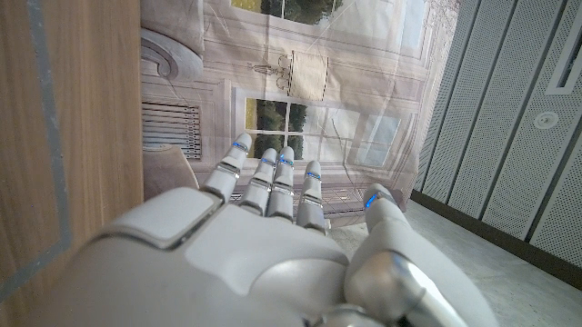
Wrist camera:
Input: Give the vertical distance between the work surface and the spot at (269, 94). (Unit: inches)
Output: 11.9
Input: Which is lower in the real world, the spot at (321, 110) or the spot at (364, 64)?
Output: spot at (321, 110)
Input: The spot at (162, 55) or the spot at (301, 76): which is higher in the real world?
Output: spot at (301, 76)
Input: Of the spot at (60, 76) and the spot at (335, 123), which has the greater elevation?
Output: spot at (335, 123)
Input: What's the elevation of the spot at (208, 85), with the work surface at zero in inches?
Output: 5.5
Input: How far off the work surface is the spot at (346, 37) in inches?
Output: 19.2
